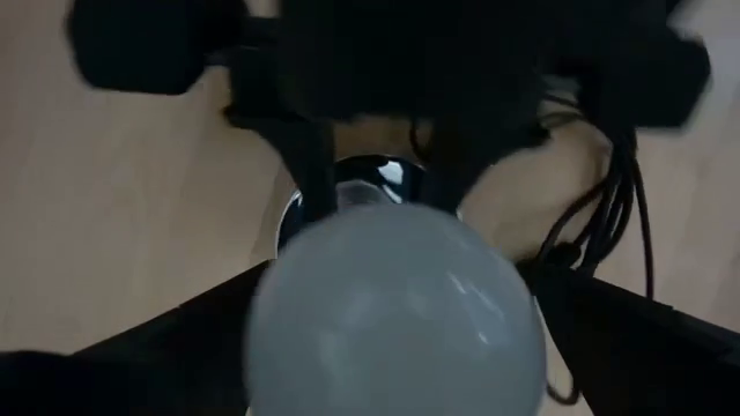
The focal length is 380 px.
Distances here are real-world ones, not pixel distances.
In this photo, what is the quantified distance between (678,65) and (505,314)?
8.9 cm

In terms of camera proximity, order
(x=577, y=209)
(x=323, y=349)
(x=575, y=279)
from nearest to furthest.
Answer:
(x=323, y=349) → (x=575, y=279) → (x=577, y=209)

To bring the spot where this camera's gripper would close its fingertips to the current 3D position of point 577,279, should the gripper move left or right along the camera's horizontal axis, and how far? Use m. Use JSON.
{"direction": "right", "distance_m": 0.039}

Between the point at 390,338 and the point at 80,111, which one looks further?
the point at 80,111

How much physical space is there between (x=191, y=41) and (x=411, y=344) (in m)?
0.093

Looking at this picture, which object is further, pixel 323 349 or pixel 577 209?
pixel 577 209

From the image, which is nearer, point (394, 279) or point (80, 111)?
point (394, 279)

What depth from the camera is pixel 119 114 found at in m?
0.172

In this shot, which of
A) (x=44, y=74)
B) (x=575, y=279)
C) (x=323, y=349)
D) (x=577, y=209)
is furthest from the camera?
(x=577, y=209)

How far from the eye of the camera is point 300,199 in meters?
0.188

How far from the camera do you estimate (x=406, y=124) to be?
0.203 metres

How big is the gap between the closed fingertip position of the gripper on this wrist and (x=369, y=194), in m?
0.092

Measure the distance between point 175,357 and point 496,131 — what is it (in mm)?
109

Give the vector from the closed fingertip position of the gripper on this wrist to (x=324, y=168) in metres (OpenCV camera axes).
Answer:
(-0.028, -0.033, 0.023)

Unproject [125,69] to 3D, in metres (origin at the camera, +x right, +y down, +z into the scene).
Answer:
(-0.066, -0.037, 0.099)

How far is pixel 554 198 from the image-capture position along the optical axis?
22.0 centimetres

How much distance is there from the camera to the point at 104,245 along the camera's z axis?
17.1 centimetres

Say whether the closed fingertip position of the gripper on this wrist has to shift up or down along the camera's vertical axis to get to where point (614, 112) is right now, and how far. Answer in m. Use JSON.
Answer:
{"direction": "up", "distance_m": 0.047}

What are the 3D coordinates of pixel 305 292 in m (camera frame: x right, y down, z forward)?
(-0.013, 0.016, 0.073)

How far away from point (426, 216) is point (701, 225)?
25.1 centimetres

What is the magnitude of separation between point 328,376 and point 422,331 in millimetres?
19

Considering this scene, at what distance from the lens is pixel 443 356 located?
0.232 ft

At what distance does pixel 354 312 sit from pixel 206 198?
13.6 cm

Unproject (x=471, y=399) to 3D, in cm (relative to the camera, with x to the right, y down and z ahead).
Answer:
(1.9, 3.6, 7.2)

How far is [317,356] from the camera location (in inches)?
2.76

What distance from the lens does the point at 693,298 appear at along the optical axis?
9.38 inches

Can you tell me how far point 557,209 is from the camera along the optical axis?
22.1cm
